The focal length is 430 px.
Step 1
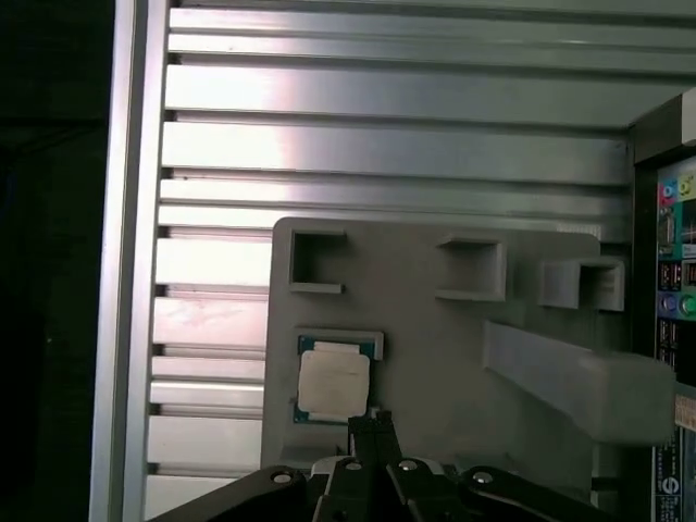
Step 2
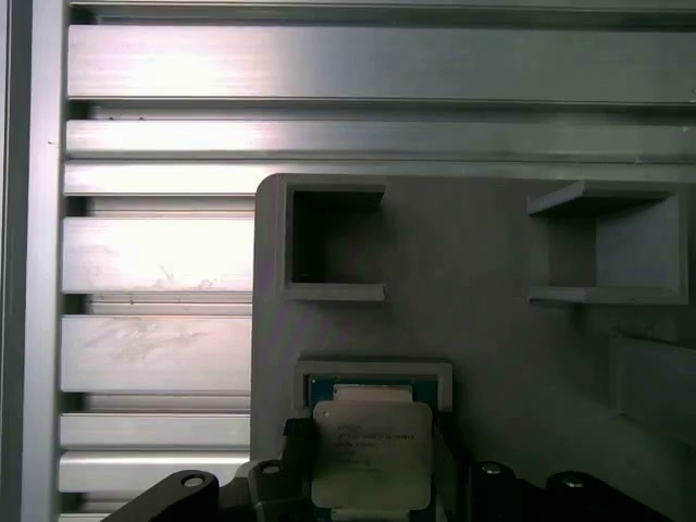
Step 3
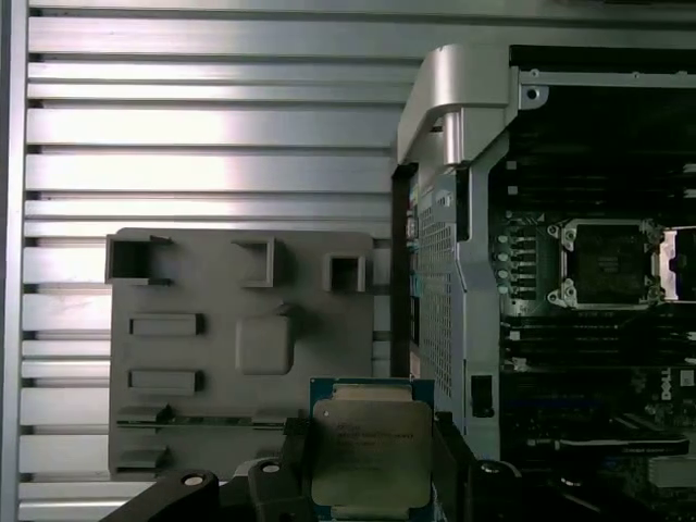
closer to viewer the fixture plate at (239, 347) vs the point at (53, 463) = the fixture plate at (239, 347)
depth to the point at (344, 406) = 0.151 meters
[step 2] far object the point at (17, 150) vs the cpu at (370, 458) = the point at (17, 150)
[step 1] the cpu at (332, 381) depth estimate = 0.266 meters
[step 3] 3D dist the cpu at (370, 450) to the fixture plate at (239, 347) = 0.099 meters
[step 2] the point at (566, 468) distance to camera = 0.167 meters
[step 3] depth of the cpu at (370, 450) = 0.150 meters
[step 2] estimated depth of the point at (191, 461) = 0.172 meters
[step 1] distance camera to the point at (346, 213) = 0.292 meters
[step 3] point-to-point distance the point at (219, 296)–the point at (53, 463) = 0.200 meters
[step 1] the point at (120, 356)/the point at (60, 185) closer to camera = the point at (120, 356)
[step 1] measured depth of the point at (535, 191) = 0.293 meters
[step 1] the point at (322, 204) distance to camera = 0.292 meters
